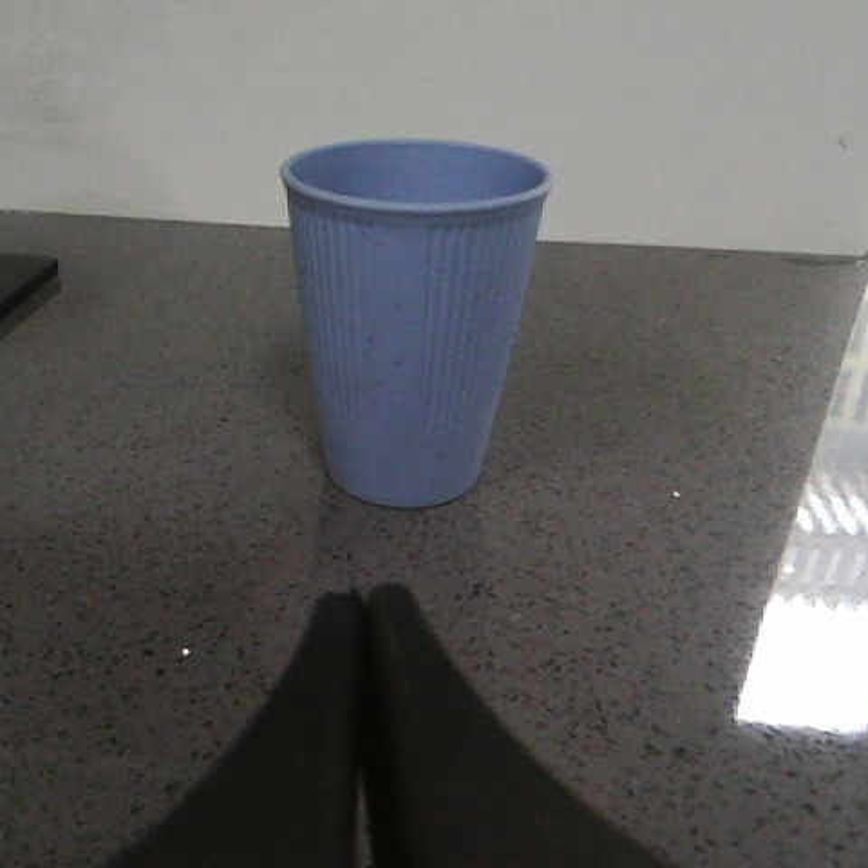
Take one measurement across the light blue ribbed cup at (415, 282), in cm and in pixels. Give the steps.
Physical size ≈ 12.3 cm
Endpoints: (415, 140), (415, 505)
Size in pixels = 505 - 140 = 365 px
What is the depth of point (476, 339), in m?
0.260
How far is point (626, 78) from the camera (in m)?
0.500
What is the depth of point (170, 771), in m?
0.204
